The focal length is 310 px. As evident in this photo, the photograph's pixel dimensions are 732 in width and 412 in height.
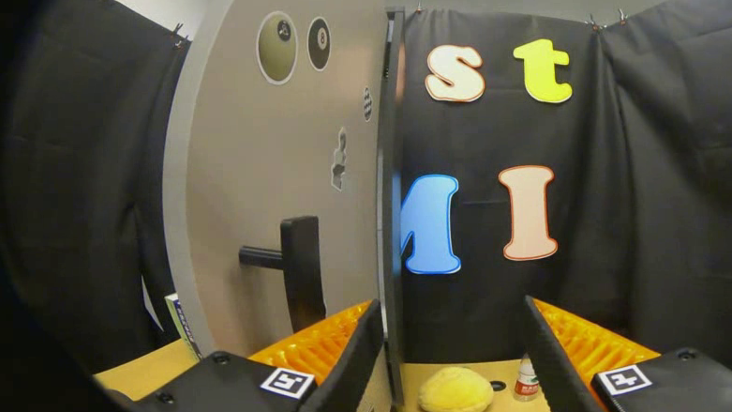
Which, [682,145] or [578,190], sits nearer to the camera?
[682,145]

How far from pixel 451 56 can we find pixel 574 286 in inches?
34.21

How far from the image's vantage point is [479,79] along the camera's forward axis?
2.580 ft

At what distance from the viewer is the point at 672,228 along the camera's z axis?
0.460 metres

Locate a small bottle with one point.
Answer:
(525, 379)

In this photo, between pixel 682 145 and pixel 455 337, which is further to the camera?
pixel 455 337

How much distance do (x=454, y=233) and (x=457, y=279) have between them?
0.491 ft

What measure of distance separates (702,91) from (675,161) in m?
0.227

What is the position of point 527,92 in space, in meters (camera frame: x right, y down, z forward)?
(0.453, -0.383, 0.747)

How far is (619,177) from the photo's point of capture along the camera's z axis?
0.617m

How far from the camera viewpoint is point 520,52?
748mm

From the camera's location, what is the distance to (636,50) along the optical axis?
19.82 inches

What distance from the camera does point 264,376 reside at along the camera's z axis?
0.082 metres

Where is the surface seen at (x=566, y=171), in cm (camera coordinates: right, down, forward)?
(54.9, -10.6, 71.4)

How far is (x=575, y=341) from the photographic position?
3.50 inches

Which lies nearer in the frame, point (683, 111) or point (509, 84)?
point (683, 111)

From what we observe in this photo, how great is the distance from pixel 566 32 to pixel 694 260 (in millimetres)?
898

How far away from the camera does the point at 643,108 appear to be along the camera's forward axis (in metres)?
0.526
